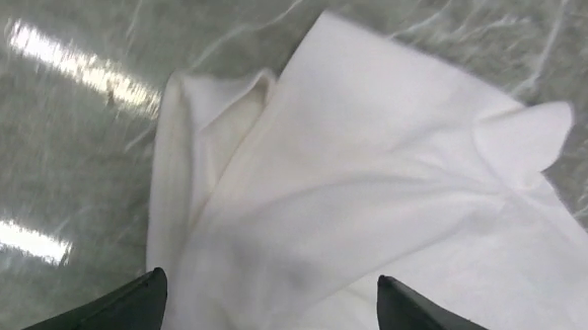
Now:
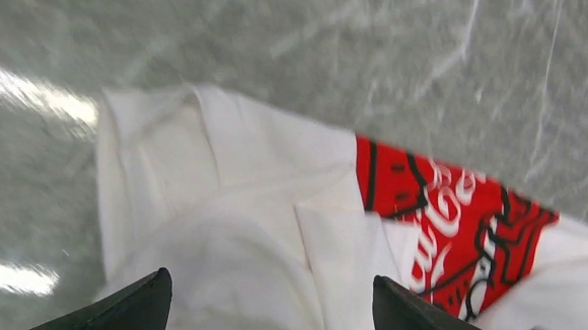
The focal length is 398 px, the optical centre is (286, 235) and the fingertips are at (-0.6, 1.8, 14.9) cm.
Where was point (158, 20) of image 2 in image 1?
[241, 6]
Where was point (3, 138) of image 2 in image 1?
[67, 103]
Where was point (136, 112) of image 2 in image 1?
[204, 97]
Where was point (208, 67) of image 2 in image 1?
[282, 62]
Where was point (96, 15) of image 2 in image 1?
out of view
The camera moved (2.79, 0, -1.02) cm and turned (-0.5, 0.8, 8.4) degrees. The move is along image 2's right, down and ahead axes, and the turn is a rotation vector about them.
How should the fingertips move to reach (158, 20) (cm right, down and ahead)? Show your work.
Same point in image 1: (241, 6)
Lens distortion: small
Without the rotation = (241, 6) rotated by (0.5, -0.8, -8.4) degrees = (202, 10)
Disparity in x = 202 - 158 = 44 px
Pixels from centre = 202 - 286 = -84 px
Depth = (focal length × move right - pixels from centre × move ahead) / disparity = (398 × 2.79 - (-84) × (-1.02)) / 44 = (1110.42 - 85.68) / 44 = 1024.74 / 44 = 23.3 cm
Right of the camera ≈ -7.5 cm
Down from the camera ≈ -12.8 cm
From the fingertips = (right, down, depth) - fingertips = (-7.5, -12.8, 23.3) - (-0.6, 1.8, 14.9) = (-6.9, -14.6, 8.4) cm
Would closing now pinch that exact spot? no
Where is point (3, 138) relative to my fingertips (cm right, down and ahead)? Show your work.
Same point in image 1: (67, 103)
Lens distortion: small
Without the rotation = (67, 103) rotated by (0.5, -0.8, -8.4) degrees = (42, 132)
Disparity in x = 42 - 3 = 39 px
Pixels from centre = 42 - 286 = -244 px
Depth = (focal length × move right - pixels from centre × move ahead) / disparity = (398 × 2.79 - (-244) × (-1.02)) / 39 = (1110.42 - 248.88) / 39 = 861.54 / 39 = 22.1 cm
Right of the camera ≈ -15.9 cm
Down from the camera ≈ -5.5 cm
From the fingertips = (right, down, depth) - fingertips = (-15.9, -5.5, 22.1) - (-0.6, 1.8, 14.9) = (-15.3, -7.3, 7.2) cm
Would closing now pinch that exact spot? no
